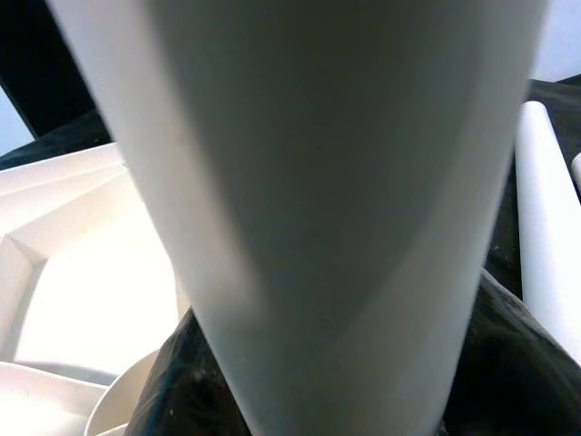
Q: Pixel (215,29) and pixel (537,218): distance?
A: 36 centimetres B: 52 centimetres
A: A
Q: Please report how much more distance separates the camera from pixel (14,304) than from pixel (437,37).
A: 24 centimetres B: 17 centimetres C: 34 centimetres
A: A
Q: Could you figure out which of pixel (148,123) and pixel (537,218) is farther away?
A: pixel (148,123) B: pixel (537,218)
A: B
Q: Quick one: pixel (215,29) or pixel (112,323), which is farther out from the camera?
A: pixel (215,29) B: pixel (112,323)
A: B
